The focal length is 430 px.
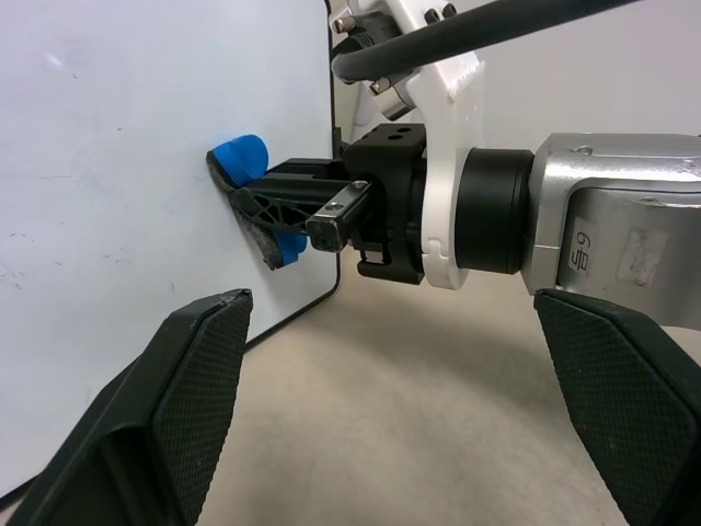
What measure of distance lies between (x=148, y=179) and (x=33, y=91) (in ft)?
0.157

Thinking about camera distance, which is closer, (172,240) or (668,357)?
(668,357)

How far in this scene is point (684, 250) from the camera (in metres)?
0.116

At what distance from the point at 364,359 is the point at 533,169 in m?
0.159

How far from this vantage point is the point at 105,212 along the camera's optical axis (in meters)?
0.166

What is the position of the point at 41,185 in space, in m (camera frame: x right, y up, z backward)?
(-0.107, 0.027, -0.147)

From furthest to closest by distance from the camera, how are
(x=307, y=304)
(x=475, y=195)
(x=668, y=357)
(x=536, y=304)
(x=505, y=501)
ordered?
1. (x=307, y=304)
2. (x=505, y=501)
3. (x=475, y=195)
4. (x=536, y=304)
5. (x=668, y=357)

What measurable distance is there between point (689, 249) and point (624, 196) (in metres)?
0.022

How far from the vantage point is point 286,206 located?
0.193 metres

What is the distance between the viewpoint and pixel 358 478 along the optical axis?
0.193m

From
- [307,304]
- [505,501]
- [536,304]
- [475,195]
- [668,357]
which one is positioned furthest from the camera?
[307,304]

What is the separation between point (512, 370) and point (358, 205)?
0.568ft

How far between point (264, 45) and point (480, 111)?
11.6 cm

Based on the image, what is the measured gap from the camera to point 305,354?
26.3cm

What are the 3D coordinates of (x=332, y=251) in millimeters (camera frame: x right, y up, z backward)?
(-6, 5, -150)

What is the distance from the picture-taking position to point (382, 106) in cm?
15.1

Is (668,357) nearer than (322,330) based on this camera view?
Yes

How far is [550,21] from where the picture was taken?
0.079m

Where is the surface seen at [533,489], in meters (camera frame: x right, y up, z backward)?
(0.084, -0.103, -0.196)

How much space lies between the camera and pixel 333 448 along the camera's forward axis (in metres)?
0.206

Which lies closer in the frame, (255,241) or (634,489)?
(634,489)

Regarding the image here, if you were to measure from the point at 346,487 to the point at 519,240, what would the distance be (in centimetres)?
12.8

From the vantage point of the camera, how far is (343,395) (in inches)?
9.33
